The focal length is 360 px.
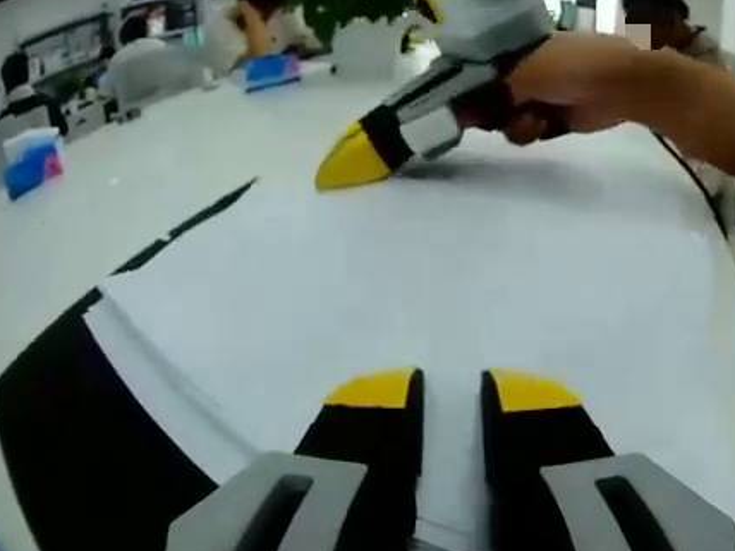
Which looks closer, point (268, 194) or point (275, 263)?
point (275, 263)

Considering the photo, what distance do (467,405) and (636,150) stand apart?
0.328m

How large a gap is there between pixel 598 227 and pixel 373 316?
5.49 inches

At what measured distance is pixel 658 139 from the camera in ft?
0.983

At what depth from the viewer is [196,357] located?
0.473 feet

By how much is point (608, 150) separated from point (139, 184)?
48.0 centimetres

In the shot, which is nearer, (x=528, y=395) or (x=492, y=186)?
(x=528, y=395)

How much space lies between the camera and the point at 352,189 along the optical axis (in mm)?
246

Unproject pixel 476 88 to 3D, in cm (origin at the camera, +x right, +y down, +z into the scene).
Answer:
(5.8, -10.4, 17.7)

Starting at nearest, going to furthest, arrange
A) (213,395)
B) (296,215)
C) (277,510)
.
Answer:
(277,510) → (213,395) → (296,215)

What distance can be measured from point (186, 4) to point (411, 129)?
15.252 feet

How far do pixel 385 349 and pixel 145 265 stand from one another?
0.545ft

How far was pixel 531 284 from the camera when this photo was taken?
0.154 meters

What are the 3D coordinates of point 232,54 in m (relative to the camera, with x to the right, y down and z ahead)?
(-0.512, -0.725, 1.033)

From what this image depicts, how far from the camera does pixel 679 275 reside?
0.139 meters

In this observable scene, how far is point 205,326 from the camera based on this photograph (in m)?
0.158

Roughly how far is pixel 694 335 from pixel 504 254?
104mm

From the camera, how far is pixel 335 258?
188mm

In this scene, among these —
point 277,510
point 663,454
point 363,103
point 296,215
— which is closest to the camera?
point 277,510

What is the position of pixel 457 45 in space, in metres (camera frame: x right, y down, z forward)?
(0.050, -0.139, 0.184)

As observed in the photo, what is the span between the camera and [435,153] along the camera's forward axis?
21.1cm

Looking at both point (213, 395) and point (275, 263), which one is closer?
point (213, 395)

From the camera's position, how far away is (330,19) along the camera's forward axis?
0.539 meters
